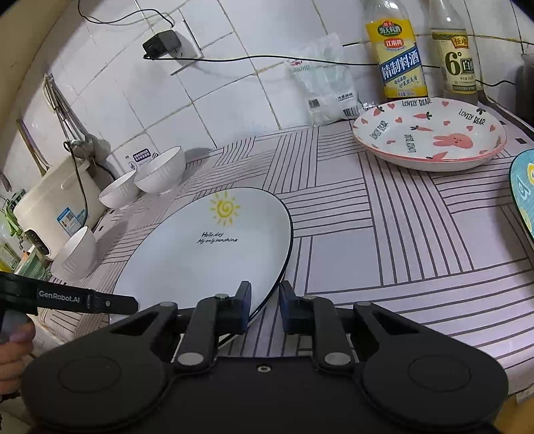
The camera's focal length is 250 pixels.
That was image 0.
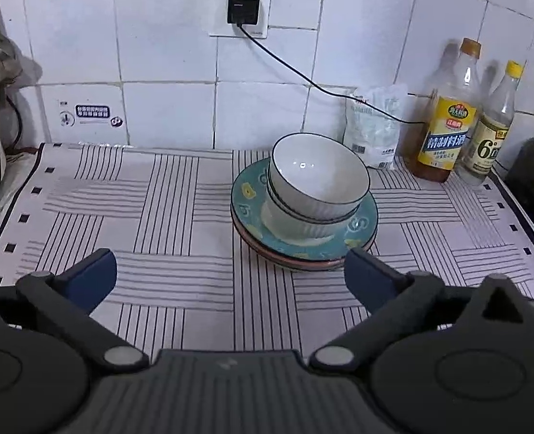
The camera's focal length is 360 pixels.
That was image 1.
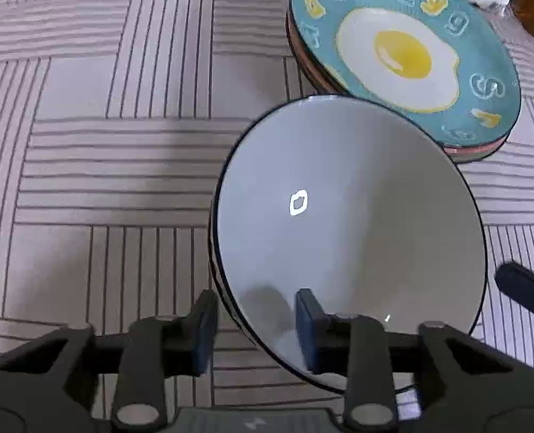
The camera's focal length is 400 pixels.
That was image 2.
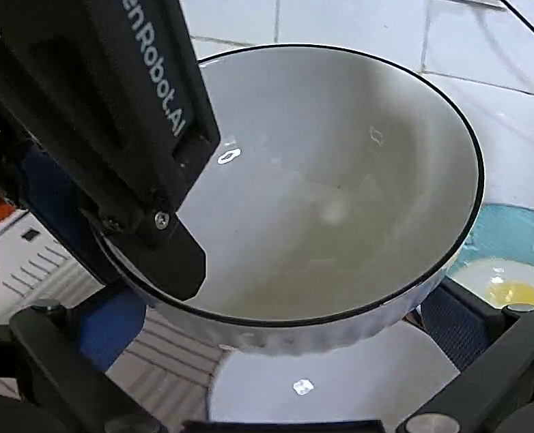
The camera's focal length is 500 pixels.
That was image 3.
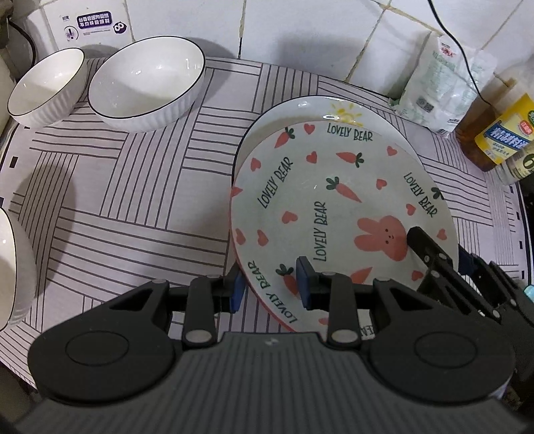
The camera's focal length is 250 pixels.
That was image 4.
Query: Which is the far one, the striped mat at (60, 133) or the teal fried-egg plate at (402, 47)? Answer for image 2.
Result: I think the teal fried-egg plate.
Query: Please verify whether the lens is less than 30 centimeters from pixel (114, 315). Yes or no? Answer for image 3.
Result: Yes
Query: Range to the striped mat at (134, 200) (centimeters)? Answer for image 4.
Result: I'd say 21.1 centimeters.
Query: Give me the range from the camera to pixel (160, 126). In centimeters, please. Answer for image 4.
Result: Pixel (160, 126) sits about 21.0 centimeters away.
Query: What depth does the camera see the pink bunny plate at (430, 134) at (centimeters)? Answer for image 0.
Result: I'd say 25.6 centimeters.
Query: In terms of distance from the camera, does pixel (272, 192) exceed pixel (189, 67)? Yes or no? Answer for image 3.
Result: Yes
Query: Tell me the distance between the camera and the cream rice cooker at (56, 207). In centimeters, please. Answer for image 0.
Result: 45.7 centimeters or so.
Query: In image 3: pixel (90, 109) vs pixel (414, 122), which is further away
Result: Pixel (414, 122) is further away.
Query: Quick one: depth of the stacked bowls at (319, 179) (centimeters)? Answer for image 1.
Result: Maybe 45.0 centimeters.
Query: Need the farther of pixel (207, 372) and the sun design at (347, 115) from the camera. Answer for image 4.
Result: The sun design at (347, 115), it's more distant.
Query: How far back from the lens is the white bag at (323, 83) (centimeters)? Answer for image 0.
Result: It's about 34.6 centimeters away.
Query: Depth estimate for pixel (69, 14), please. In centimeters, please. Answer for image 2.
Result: Somewhere near 28.4 centimeters.
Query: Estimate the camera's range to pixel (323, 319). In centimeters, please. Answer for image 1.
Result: 41.5 centimeters, roughly.
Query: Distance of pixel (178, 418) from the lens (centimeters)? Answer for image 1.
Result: Roughly 4.8 centimeters from the viewpoint.
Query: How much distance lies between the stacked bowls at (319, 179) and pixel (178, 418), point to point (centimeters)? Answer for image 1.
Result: ~41.7 centimeters
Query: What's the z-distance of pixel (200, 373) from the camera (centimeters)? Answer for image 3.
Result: About 33.2 centimeters.
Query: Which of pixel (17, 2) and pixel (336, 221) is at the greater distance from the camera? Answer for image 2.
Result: The more distant is pixel (17, 2).
